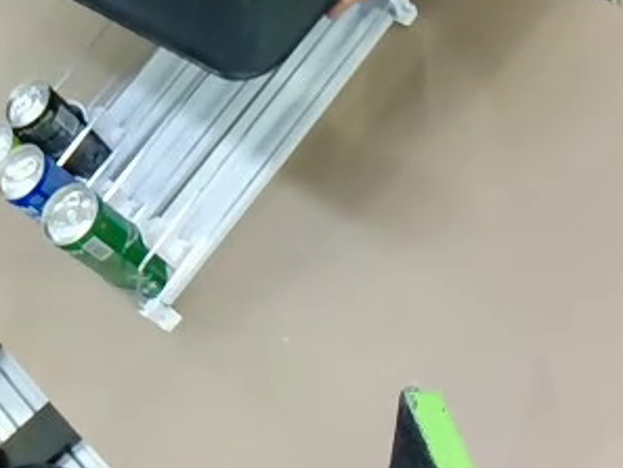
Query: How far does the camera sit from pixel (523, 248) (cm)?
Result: 59.0
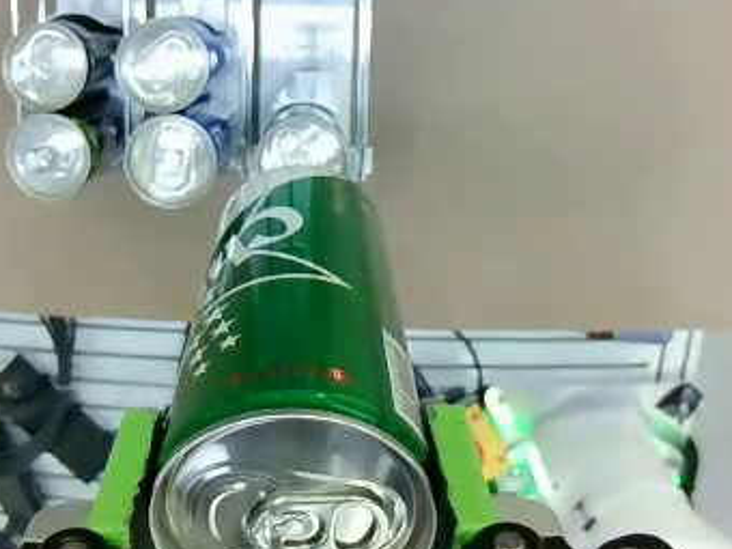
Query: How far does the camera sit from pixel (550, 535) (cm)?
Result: 10.7
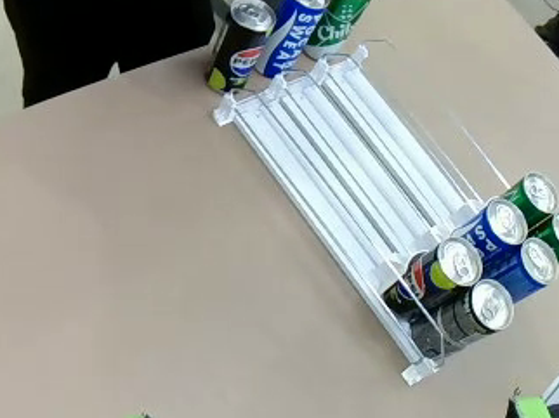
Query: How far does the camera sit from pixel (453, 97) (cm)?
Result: 89.6
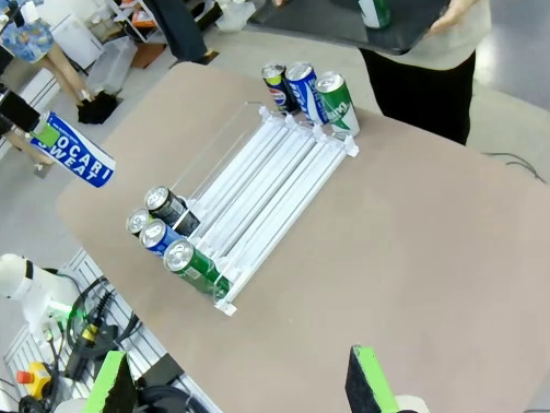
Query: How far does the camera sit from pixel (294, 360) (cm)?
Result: 56.7
